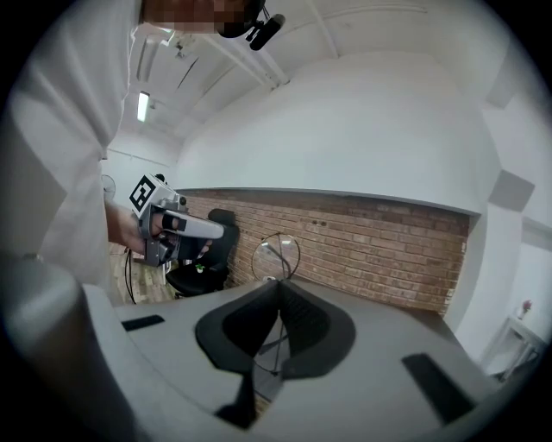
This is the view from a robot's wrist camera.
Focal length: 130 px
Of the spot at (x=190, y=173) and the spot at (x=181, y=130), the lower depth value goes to the spot at (x=190, y=173).
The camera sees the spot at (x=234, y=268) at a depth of 1.44 m.
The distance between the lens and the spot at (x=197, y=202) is 2.25 m.
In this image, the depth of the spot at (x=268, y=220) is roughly 1.23 m.
